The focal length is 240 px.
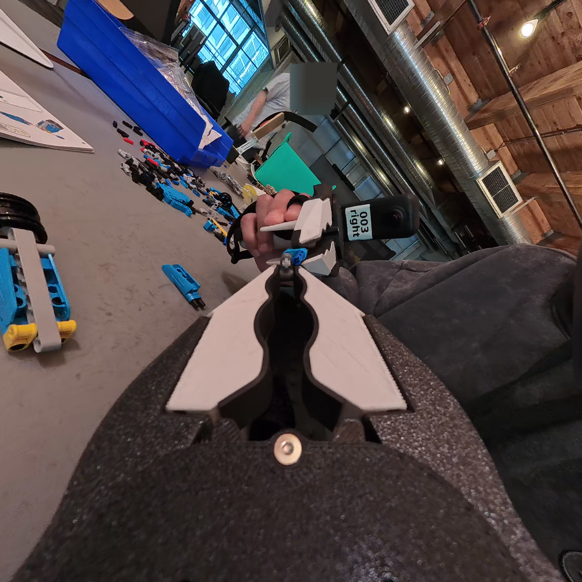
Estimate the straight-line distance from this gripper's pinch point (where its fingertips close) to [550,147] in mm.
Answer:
4712

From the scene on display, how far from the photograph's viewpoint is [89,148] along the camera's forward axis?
0.942ft

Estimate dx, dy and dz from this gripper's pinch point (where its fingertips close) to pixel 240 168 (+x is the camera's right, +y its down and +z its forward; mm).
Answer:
(-254, -599, 1071)

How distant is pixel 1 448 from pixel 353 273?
1.589 ft

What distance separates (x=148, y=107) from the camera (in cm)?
46.5

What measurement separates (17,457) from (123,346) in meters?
0.07

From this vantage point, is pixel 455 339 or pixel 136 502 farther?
pixel 455 339

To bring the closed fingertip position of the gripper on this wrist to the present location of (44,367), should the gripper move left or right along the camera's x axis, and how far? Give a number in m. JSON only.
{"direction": "left", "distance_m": 0.127}

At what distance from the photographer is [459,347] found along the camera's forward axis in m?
0.30

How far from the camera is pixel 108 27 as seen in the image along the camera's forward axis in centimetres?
41.5

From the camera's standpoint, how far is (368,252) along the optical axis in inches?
60.78

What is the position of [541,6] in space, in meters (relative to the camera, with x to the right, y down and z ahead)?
(2.253, -2.561, 2.196)

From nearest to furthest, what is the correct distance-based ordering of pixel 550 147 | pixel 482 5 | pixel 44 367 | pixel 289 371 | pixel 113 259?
pixel 44 367 < pixel 113 259 < pixel 289 371 < pixel 482 5 < pixel 550 147

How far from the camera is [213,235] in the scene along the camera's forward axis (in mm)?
403

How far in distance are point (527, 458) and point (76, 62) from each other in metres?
0.85

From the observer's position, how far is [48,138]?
0.24 metres

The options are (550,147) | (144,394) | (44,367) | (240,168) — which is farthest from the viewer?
(550,147)

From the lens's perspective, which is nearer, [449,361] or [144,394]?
[144,394]

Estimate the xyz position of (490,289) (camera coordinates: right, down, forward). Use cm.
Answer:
(26.2, -0.2, 32.0)

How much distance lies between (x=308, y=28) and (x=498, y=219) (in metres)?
4.48

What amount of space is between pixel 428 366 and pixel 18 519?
13.75 inches

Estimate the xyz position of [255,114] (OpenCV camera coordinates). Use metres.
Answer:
(-0.261, -1.320, 1.823)

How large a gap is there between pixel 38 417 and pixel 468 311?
16.01 inches

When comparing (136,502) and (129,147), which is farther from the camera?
(129,147)

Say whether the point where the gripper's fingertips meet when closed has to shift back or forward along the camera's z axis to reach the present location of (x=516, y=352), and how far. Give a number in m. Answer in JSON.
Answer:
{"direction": "forward", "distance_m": 0.110}

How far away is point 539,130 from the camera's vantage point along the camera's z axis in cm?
302.7

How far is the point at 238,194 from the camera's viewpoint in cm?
75.3
